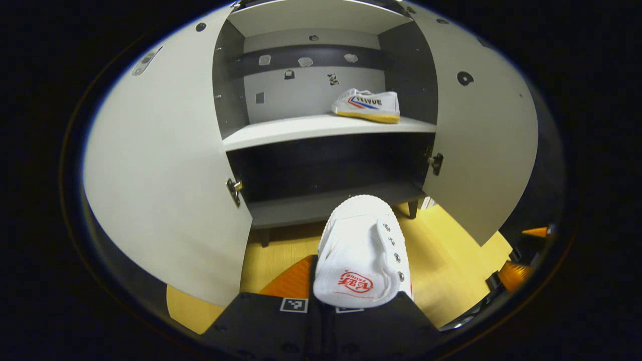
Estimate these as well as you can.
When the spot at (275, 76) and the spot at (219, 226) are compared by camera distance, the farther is the spot at (275, 76).
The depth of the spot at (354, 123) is 29.3 centimeters.
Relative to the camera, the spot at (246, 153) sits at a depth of 38.4 centimeters.
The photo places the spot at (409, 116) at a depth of 38.3 centimeters.
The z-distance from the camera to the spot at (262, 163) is 52.5 centimeters.
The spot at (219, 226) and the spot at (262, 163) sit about 36.5 centimeters from each other.
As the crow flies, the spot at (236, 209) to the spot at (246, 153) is 19.0 centimeters.
